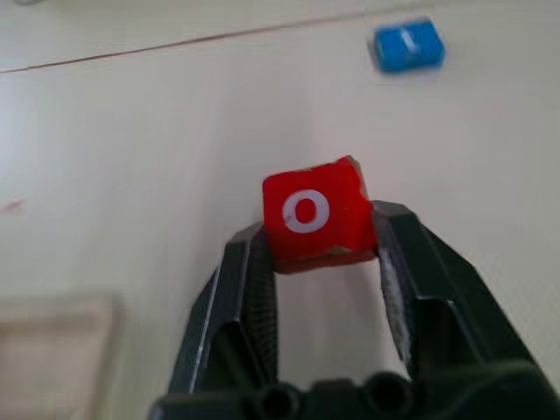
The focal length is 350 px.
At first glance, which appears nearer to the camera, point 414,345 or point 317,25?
point 414,345

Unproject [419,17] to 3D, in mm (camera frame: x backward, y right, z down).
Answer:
(-191, 78, -107)

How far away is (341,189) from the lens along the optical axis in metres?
0.102

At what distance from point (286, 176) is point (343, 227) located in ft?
0.081

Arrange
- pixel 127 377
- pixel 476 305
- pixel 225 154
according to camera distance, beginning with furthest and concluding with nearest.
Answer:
pixel 225 154
pixel 127 377
pixel 476 305

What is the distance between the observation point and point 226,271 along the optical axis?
7.6 centimetres

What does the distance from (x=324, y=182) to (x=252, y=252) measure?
1.29 inches

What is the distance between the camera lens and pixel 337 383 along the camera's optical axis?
0.061 metres

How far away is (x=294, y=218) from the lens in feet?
0.332

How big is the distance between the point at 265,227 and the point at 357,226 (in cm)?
2.7

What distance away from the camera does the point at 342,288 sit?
0.327ft

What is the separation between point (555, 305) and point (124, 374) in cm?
13.3

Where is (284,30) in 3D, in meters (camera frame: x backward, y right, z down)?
(-0.198, 0.003, -0.103)

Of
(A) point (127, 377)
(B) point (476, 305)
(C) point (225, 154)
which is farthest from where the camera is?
(C) point (225, 154)

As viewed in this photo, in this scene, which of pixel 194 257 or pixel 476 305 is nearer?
pixel 476 305

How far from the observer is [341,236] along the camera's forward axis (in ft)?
0.315

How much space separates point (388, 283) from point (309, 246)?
0.081 ft

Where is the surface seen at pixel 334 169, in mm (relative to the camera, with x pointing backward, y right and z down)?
(-105, 16, -12)

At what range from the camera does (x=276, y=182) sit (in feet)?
0.353

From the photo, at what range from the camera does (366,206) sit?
9.9 centimetres

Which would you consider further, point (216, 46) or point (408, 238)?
point (216, 46)

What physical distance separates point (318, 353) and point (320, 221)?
0.036 m

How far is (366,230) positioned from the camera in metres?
0.096
